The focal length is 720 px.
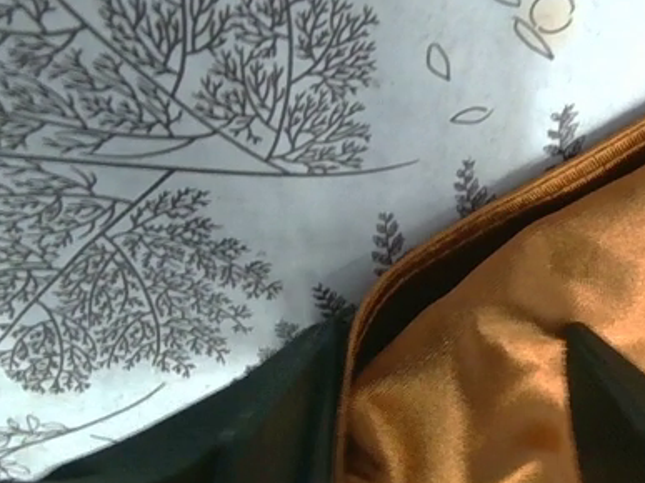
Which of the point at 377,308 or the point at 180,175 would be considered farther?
the point at 377,308

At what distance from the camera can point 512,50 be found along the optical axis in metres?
0.111

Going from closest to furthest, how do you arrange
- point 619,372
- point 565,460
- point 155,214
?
point 619,372 < point 155,214 < point 565,460

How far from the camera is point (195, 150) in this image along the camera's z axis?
4.66 inches

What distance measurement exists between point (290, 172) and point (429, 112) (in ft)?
0.082

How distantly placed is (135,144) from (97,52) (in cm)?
1.6

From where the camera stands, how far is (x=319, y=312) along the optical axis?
14.7 centimetres

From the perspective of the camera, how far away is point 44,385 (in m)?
0.152

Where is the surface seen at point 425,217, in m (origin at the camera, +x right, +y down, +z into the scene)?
(0.020, -0.004, 0.133)

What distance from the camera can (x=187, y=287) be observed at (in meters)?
0.138

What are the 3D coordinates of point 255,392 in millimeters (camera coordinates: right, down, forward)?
(-9, 22, 106)

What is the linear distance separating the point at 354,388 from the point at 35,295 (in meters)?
0.060

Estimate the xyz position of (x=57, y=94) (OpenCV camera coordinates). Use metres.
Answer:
(-0.036, -0.021, 0.110)

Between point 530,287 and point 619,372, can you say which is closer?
point 619,372

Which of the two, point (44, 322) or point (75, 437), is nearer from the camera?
point (44, 322)

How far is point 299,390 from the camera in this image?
0.113 metres

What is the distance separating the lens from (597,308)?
5.69 inches

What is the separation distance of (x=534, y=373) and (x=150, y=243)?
8.0 cm

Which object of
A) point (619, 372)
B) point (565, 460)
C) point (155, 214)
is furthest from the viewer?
point (565, 460)

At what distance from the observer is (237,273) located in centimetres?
13.8

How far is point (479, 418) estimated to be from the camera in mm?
149

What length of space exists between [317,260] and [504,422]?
55 mm

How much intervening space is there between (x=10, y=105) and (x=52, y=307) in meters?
0.041
